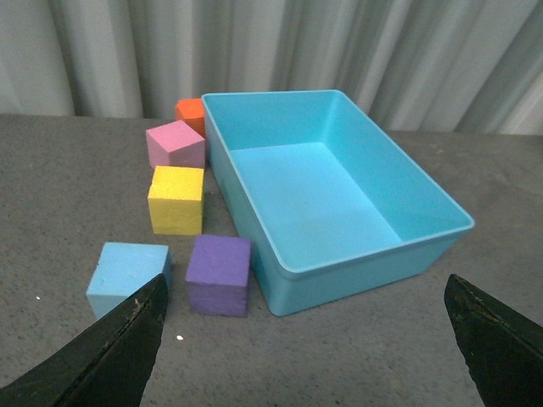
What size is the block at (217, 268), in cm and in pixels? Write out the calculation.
Physical size: about 7.9 cm
Edge pixels: (214, 314), (220, 237)
Size in the image = sqrt((220 - 214)^2 + (314 - 237)^2) = 77 px
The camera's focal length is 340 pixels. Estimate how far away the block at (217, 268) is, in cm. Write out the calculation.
Depth = focal length * physical size / size in the image = 340 * 7.9 / 77 = 34.9 cm
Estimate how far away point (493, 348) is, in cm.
8.0
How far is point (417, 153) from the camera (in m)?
0.664
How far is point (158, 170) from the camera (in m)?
0.404
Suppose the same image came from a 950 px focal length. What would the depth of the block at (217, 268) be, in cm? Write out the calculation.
Depth = focal length * physical size / size in the image = 950 * 7.9 / 77 = 97.5 cm
